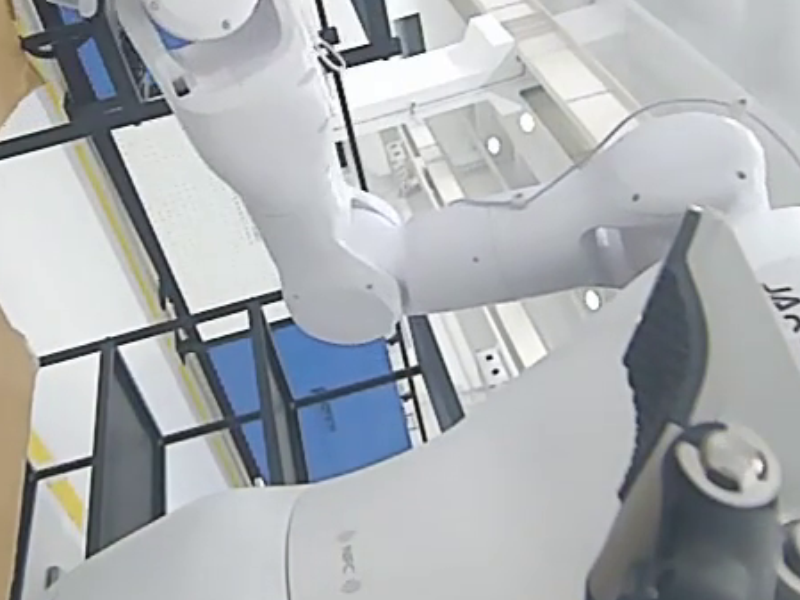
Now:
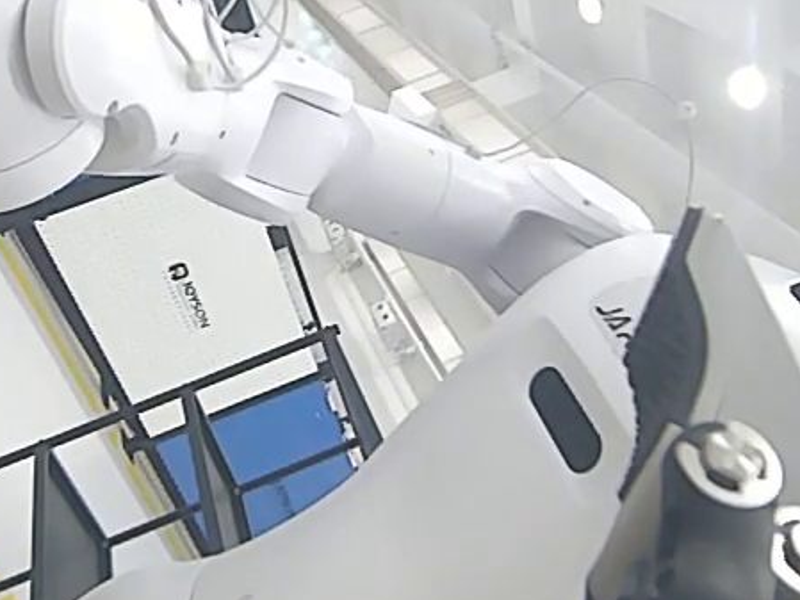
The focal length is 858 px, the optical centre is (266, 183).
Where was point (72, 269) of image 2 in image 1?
[143, 177]
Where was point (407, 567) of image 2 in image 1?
[522, 523]
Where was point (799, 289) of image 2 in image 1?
out of view
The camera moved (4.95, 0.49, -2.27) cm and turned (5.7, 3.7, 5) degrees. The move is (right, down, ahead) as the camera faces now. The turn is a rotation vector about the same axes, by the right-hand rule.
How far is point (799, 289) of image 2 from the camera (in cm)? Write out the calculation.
In image 1: out of view, so can't triangulate
Depth ≈ 47.0 cm
